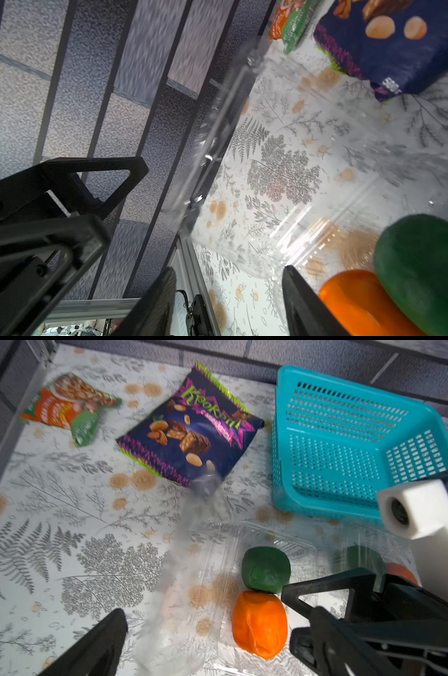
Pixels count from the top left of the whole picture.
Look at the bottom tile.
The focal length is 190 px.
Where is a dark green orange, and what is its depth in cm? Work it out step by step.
Pixel: (266, 569)
Edges: (241, 564), (291, 573)
Apparent span = √((291 − 241)² + (573 − 564)²) = 51 px
Real span ≈ 6.7 cm
Depth = focal length × real span ÷ apparent span = 190 × 6.7 ÷ 51 = 25.0 cm
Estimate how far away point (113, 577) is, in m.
0.273
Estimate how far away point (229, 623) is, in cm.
28.0
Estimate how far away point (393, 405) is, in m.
0.383
